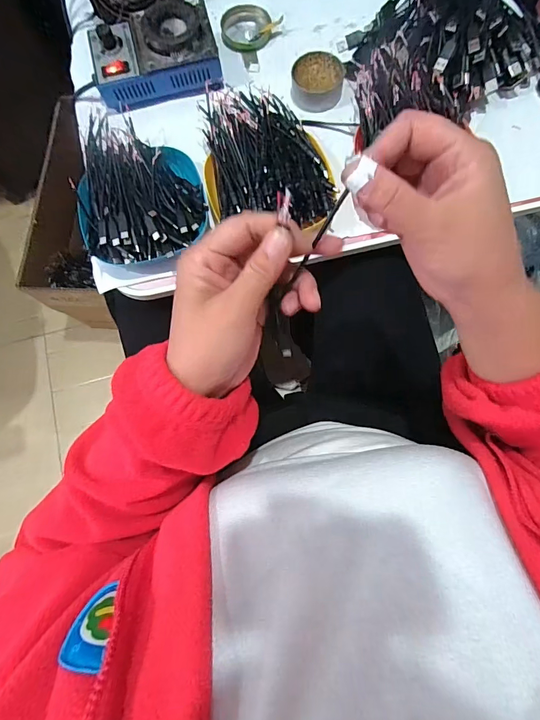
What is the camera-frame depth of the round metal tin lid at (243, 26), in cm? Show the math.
Opposite edges: (219, 25), (271, 25)
True size parallel to the image plane ≈ 6.9 cm
Size in pixels = 271 - 219 = 52 px
Focal length ≈ 380 px
Depth = focal length × true size / size in pixels = 380 × 6.9 / 52 = 50.4 cm
